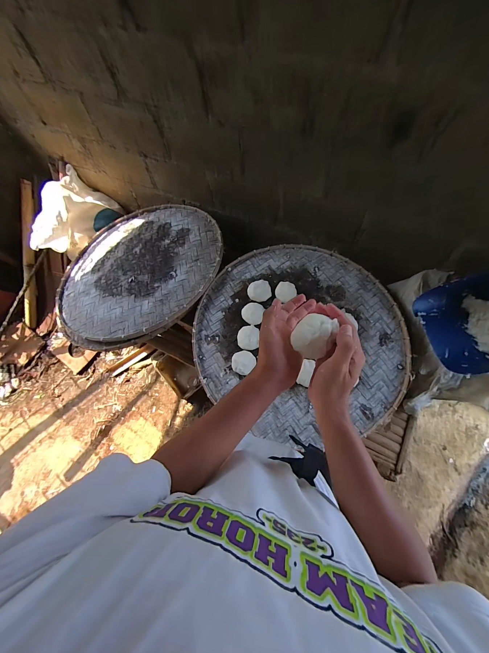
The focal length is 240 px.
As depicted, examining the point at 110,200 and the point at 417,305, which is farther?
the point at 110,200

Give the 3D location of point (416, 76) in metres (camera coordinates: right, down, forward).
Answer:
(0.370, -0.537, 0.519)

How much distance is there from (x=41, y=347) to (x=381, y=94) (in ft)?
6.57

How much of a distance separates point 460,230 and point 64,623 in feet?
3.74

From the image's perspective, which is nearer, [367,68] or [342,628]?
[342,628]

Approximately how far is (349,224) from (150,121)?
80.6cm

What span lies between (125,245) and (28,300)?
989 millimetres

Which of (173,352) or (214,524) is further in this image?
(173,352)

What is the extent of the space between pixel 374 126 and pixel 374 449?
1.04 metres

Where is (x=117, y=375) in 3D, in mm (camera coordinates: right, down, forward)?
(-789, 305, 1500)

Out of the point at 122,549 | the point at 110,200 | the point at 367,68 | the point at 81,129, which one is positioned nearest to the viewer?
the point at 122,549

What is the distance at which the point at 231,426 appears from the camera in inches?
13.94

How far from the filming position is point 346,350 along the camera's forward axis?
31.4cm

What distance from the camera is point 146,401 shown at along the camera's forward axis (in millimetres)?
1411

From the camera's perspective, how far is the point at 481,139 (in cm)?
56.8

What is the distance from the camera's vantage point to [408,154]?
65.4 cm

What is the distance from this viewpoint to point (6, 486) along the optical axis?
131.4cm

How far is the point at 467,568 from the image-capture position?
114.3 cm

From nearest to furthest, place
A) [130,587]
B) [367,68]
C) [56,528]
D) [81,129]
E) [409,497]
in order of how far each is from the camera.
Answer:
[130,587] → [56,528] → [367,68] → [81,129] → [409,497]

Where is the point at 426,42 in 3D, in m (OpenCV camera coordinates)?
(0.358, -0.557, 0.475)

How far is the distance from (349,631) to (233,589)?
0.252 feet

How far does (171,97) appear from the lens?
29.72 inches

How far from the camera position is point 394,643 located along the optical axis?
0.16 meters
